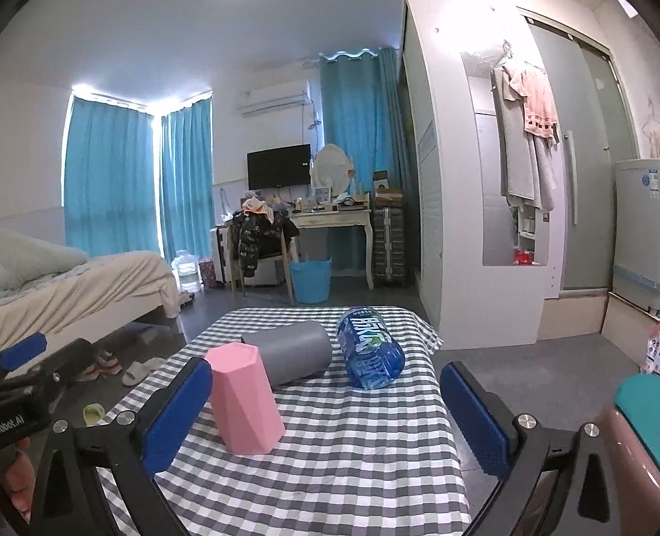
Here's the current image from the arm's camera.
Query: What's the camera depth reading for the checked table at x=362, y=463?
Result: Somewhere near 0.19 meters.
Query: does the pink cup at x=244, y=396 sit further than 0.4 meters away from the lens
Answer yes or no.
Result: No.
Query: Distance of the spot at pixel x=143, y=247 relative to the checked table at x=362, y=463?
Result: Approximately 3.84 meters.
